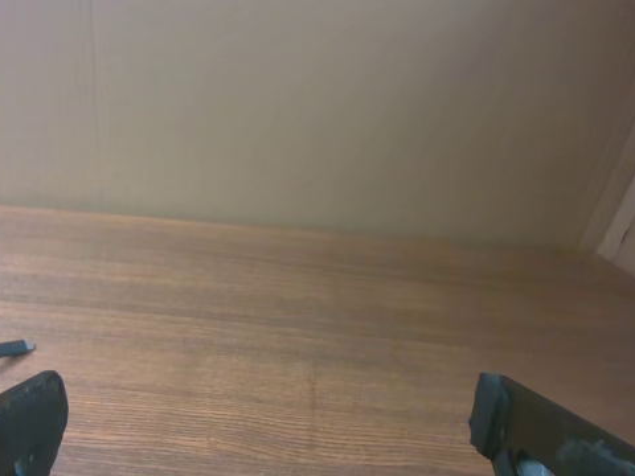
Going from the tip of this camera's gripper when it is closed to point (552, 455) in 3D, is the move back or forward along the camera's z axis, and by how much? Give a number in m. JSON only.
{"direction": "back", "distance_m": 0.018}

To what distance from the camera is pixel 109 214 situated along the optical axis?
59.7cm

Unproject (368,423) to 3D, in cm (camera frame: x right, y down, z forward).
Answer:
(3.8, 14.1, 32.9)

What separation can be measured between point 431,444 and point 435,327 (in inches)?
6.04

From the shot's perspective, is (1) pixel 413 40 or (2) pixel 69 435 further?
(1) pixel 413 40

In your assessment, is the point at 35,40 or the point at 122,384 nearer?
the point at 122,384

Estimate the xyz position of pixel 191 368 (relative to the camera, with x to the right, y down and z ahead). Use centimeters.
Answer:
(-10.6, 10.9, 35.1)

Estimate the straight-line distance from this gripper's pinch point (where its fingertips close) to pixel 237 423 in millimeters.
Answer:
242

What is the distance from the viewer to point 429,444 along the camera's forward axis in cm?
32.1

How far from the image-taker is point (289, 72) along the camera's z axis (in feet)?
1.839

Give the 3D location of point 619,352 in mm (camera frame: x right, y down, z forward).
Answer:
(306, 117, 465)

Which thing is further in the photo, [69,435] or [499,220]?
[499,220]

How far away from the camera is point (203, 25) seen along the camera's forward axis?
20.64 inches

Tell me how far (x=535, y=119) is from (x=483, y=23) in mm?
154

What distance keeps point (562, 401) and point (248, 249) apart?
0.368 metres

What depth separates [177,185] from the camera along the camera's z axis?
0.609 m

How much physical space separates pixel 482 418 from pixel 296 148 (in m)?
0.537

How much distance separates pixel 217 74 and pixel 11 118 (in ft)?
0.956

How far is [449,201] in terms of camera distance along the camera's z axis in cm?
66.4

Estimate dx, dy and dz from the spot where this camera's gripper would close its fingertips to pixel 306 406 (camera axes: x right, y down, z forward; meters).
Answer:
(0.000, 0.097, 0.240)

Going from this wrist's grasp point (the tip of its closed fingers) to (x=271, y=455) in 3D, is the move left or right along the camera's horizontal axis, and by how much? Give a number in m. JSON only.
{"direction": "left", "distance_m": 0.022}

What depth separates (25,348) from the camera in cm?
33.7

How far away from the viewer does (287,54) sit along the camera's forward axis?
551 millimetres

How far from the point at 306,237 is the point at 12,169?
43.4 centimetres

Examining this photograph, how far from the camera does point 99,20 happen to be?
1.664ft

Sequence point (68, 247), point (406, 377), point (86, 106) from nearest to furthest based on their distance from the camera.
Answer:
1. point (406, 377)
2. point (68, 247)
3. point (86, 106)

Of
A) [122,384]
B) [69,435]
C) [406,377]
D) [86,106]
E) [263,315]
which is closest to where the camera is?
[69,435]
